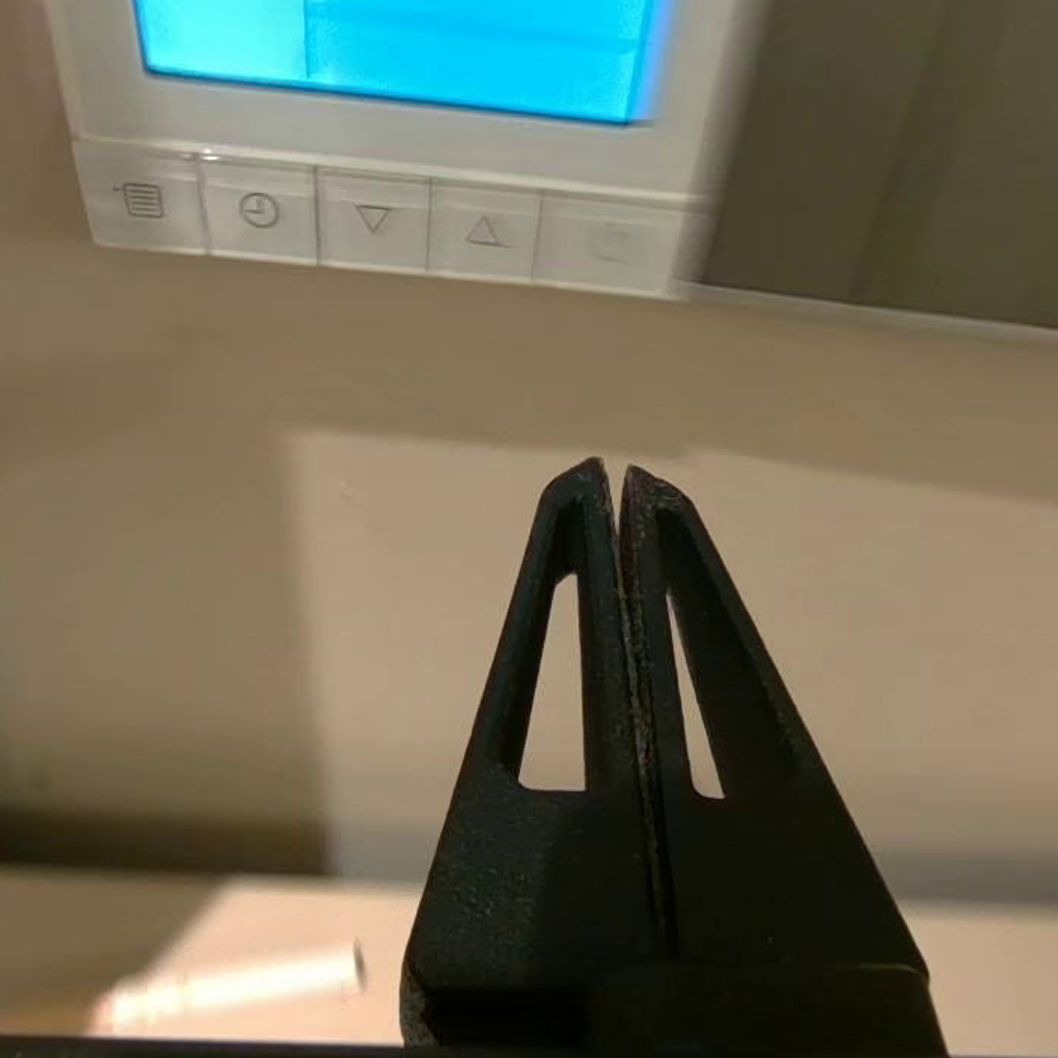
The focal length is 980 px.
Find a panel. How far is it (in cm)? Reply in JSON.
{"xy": [389, 131], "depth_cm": 12.9}
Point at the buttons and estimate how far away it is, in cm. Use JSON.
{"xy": [374, 220], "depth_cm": 13.7}
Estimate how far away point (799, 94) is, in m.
0.129
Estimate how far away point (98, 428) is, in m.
0.183
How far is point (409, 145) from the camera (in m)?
0.130
